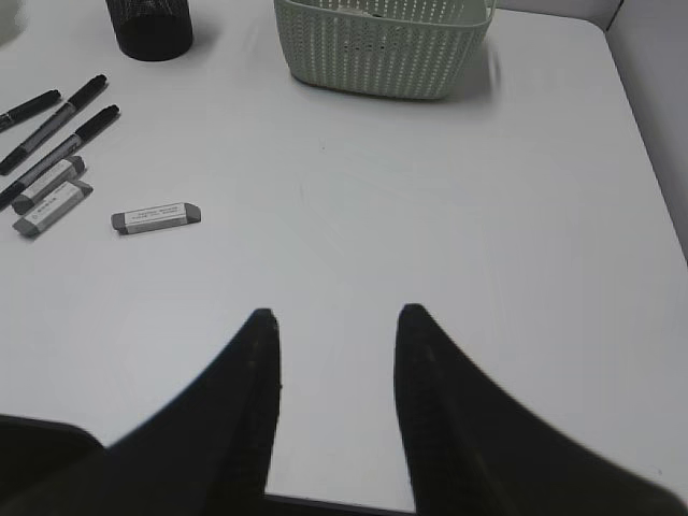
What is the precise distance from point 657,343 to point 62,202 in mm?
433

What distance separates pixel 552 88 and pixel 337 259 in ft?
1.016

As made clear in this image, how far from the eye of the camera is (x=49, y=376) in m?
0.320

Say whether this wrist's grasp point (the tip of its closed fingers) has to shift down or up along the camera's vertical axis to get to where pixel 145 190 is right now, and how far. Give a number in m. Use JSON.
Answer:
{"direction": "up", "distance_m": 0.062}

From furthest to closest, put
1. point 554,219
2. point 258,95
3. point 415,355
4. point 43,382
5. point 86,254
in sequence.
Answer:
1. point 258,95
2. point 554,219
3. point 86,254
4. point 43,382
5. point 415,355

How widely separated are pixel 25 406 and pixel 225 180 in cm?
20.6

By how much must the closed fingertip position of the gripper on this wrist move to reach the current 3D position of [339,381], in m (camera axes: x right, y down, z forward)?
(-0.003, 0.065, 0.211)

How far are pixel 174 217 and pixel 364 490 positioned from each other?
22.6 centimetres

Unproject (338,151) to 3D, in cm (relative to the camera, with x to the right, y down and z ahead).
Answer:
(-0.7, -7.5, 45.7)

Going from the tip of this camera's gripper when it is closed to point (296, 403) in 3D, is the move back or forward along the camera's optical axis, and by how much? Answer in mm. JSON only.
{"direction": "forward", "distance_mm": 200}

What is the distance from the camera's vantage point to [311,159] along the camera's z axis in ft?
1.469

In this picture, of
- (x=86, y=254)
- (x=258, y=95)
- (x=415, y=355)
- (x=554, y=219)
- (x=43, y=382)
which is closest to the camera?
(x=415, y=355)

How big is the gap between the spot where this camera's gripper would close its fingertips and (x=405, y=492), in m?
0.215

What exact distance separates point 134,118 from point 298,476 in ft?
1.078

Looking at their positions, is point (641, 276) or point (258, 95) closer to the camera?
point (641, 276)

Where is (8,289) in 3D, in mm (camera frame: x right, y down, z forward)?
(-224, 34, 353)

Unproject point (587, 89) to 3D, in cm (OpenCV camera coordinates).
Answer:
(24.5, -15.0, 53.9)

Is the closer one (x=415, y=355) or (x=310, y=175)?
(x=415, y=355)

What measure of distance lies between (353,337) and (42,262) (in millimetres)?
220

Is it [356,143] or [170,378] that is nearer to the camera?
[170,378]

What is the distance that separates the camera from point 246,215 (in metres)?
0.405

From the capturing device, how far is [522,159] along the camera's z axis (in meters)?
0.467

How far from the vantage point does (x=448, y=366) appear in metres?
0.091

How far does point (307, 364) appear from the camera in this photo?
0.336 meters

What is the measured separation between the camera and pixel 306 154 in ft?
1.480

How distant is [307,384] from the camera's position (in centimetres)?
32.9

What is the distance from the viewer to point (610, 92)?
21.17 inches
